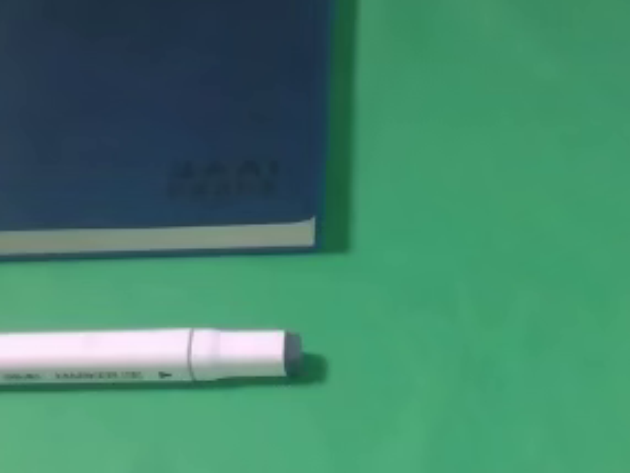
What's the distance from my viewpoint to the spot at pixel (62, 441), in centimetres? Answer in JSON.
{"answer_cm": 44.4}
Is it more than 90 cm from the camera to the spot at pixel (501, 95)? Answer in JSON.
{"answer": false}
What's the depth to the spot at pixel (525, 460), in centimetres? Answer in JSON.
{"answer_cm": 42.1}
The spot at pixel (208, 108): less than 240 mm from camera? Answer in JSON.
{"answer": false}
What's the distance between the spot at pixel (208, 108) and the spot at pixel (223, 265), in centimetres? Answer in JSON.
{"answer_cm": 7.2}
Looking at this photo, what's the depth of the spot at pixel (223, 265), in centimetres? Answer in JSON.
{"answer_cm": 49.4}
